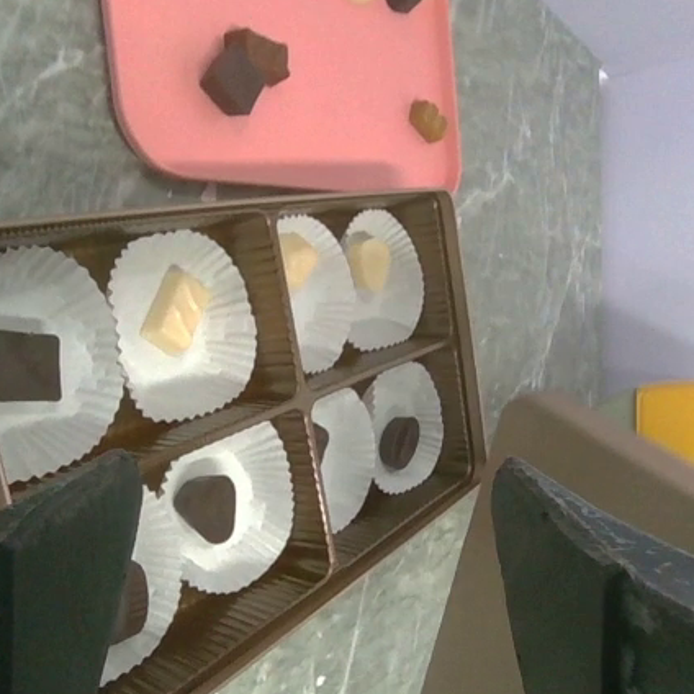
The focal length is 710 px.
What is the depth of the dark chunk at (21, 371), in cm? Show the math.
True size ≈ 2.6 cm
Edge pixels: (21, 333), (21, 400)
Size in pixels = 400 - 333 = 67 px
Distance from the camera = focal length · true size / size in pixels = 710 · 2.6 / 67 = 27.6 cm
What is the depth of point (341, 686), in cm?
45.4
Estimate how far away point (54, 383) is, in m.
0.285
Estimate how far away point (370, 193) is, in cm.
38.5
